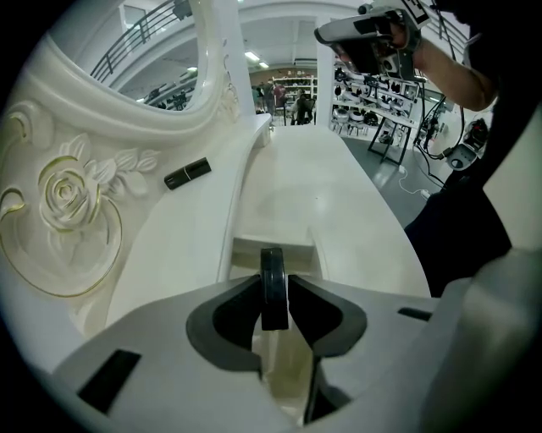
Depth reading at the thin black round compact @ column 273, row 264 (centimetres)? A rough figure will do. -> Approximately 11 cm.
Answer this for the image: the black lipstick tube @ column 186, row 173 closer to the camera than point column 342, row 119? -> Yep.
Work out how far point column 331, row 198 is from the camera's viewpoint. [centimetres] A rough figure will do. -> Approximately 24 cm.
Pick the nearer of point column 371, row 200 and point column 266, row 243. -> Point column 266, row 243.
What's the z-distance of point column 376, row 156 from the camera (centimetres)? A rough figure will do. -> Approximately 194 cm.
How far is it from the thin black round compact @ column 273, row 264 over to the black lipstick tube @ column 186, row 173 (centimetres)? A rough figure will do. -> Approximately 19 cm.
